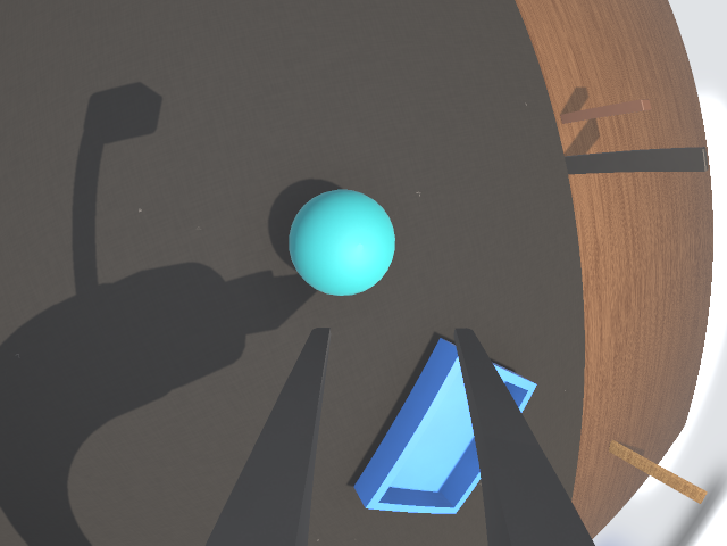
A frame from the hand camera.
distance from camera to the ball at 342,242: 15.9 cm
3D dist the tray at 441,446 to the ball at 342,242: 21.2 cm
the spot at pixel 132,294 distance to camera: 17.5 cm
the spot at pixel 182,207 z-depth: 17.9 cm
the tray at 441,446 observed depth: 27.2 cm
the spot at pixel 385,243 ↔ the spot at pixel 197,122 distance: 12.9 cm
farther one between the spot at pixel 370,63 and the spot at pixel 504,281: the spot at pixel 504,281
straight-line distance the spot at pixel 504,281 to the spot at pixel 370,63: 19.4 cm
